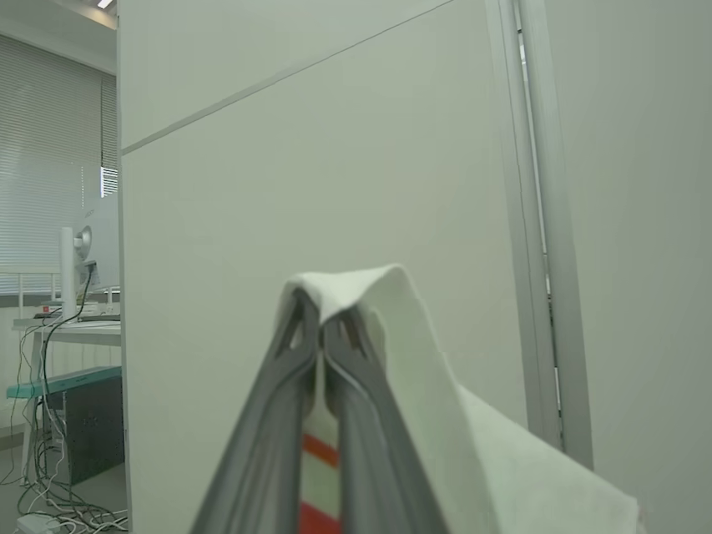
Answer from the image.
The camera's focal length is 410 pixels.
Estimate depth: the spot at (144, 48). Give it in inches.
41.0 in.
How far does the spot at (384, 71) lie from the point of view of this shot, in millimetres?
694 mm.
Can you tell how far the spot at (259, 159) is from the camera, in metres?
0.830 m.
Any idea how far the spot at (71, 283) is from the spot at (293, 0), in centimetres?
144.8 cm.
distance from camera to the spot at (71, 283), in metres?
1.582 m.
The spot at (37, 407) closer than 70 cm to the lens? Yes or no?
No.
